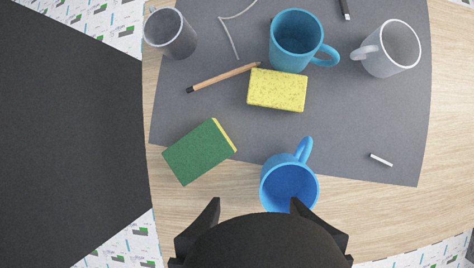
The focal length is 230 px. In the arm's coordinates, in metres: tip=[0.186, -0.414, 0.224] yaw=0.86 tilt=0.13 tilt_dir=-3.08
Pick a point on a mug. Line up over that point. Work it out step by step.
Mug: at (288, 180)
Spot straight below the gripper: (259, 162)
Error right in the picture ≈ 0.048 m
Error up in the picture ≈ -0.028 m
Picture right, in the arm's axes = (cos(yaw), sin(yaw)) = (cos(0.86), sin(0.86)) = (0.652, 0.758)
Picture up, in the arm's axes = (-sin(yaw), cos(yaw)) = (-0.758, 0.652)
Move = error right · picture right + error up · picture up = 0.048 · (0.652, 0.758) + (-0.028) · (-0.758, 0.652) = (0.053, 0.018) m
Goal = tip + move = (0.186, -0.414) + (0.053, 0.018) = (0.239, -0.396) m
Distance to move = √(0.053² + 0.018²) = 0.056 m
Lined up to begin with (within 0.02 m)? 0.056 ≥ 0.02, so no
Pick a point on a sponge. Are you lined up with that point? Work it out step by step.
Sponge: at (199, 151)
Spot straight below the gripper: (259, 162)
Error right in the picture ≈ -0.092 m
Error up in the picture ≈ 0.020 m
Picture right, in the arm's axes = (cos(yaw), sin(yaw)) = (cos(0.86), sin(0.86)) = (0.652, 0.758)
Picture up, in the arm's axes = (-sin(yaw), cos(yaw)) = (-0.758, 0.652)
Move = error right · picture right + error up · picture up = -0.092 · (0.652, 0.758) + 0.020 · (-0.758, 0.652) = (-0.075, -0.057) m
Goal = tip + move = (0.186, -0.414) + (-0.075, -0.057) = (0.111, -0.471) m
Distance to move = √((-0.075)² + (-0.057)²) = 0.094 m
Lined up (within 0.02 m)? 0.094 ≥ 0.02, so no
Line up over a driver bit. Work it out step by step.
Driver bit: at (380, 159)
Spot straight below the gripper: (259, 162)
Error right in the picture ≈ 0.211 m
Error up in the picture ≈ 0.005 m
Picture right, in the arm's axes = (cos(yaw), sin(yaw)) = (cos(0.86), sin(0.86)) = (0.652, 0.758)
Picture up, in the arm's axes = (-sin(yaw), cos(yaw)) = (-0.758, 0.652)
Move = error right · picture right + error up · picture up = 0.211 · (0.652, 0.758) + 0.005 · (-0.758, 0.652) = (0.134, 0.163) m
Goal = tip + move = (0.186, -0.414) + (0.134, 0.163) = (0.320, -0.251) m
Distance to move = √(0.134² + 0.163²) = 0.211 m
Lined up to begin with (within 0.02 m)? 0.211 ≥ 0.02, so no
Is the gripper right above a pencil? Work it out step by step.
Pencil: at (222, 76)
Spot straight below the gripper: (259, 162)
Error right in the picture ≈ -0.061 m
Error up in the picture ≈ 0.139 m
Picture right, in the arm's axes = (cos(yaw), sin(yaw)) = (cos(0.86), sin(0.86)) = (0.652, 0.758)
Picture up, in the arm's axes = (-sin(yaw), cos(yaw)) = (-0.758, 0.652)
Move = error right · picture right + error up · picture up = -0.061 · (0.652, 0.758) + 0.139 · (-0.758, 0.652) = (-0.145, 0.044) m
Goal = tip + move = (0.186, -0.414) + (-0.145, 0.044) = (0.041, -0.370) m
Distance to move = √((-0.145)² + 0.044²) = 0.152 m
Lined up (within 0.02 m)? 0.152 ≥ 0.02, so no
